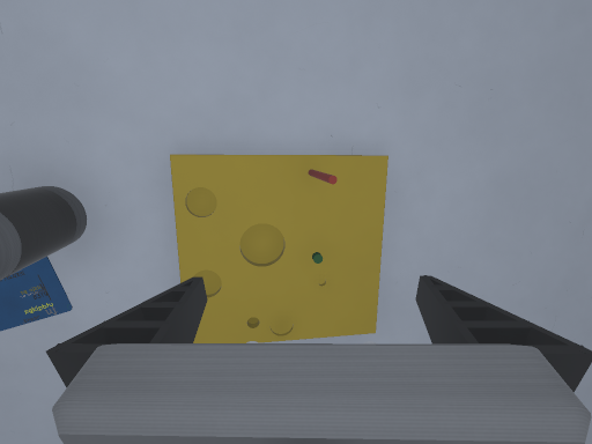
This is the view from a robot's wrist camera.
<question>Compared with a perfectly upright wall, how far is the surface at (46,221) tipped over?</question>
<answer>0°</answer>
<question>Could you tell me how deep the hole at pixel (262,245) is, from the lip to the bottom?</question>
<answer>0.7 centimetres</answer>
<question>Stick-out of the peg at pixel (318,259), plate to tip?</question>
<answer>0.6 centimetres</answer>
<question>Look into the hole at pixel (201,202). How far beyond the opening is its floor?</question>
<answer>0.5 centimetres</answer>
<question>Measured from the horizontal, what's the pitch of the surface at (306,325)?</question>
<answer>0°</answer>
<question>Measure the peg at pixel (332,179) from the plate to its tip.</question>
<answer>6.7 centimetres</answer>
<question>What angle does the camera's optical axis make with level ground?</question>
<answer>75°</answer>
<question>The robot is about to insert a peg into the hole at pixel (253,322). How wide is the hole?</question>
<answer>1.1 centimetres</answer>
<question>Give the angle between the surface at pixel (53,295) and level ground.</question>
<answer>0°</answer>
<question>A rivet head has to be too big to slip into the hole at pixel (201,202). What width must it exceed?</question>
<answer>2.4 centimetres</answer>
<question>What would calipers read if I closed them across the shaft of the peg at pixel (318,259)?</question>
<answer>0.8 centimetres</answer>
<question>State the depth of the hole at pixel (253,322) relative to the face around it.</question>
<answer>0.7 centimetres</answer>
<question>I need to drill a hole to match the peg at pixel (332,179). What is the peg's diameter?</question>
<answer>0.5 centimetres</answer>
